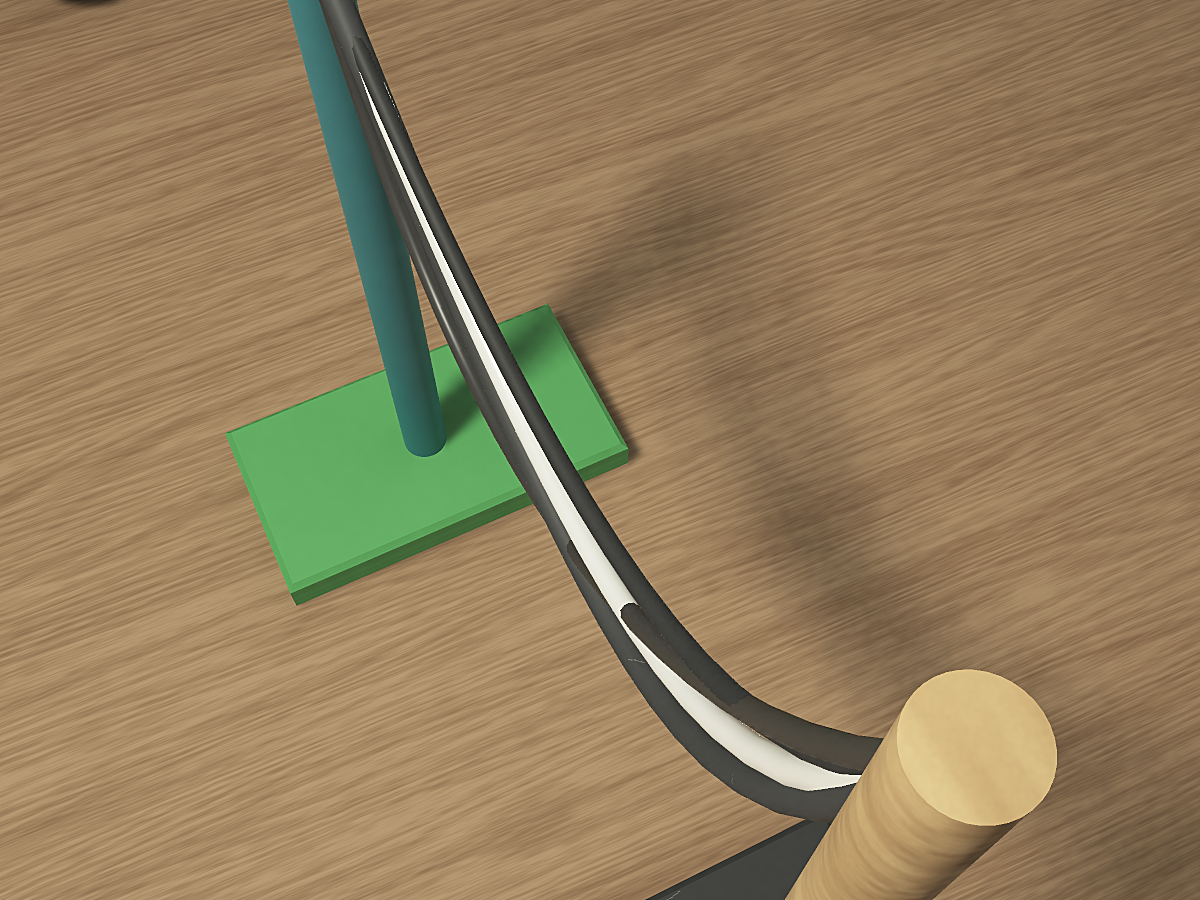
distance camera the spot at 410,312
Measure in cm. No need to be exact.
42

distance camera the spot at 347,423
Measure in cm. No need to be exact.
50

distance camera the spot at 588,147
Measure in cm. No need to be exact.
58

distance camera the spot at 879,789
Measure in cm. No need to be exact.
14

distance camera the spot at 83,879
Measure in cm. No need to be exact.
44

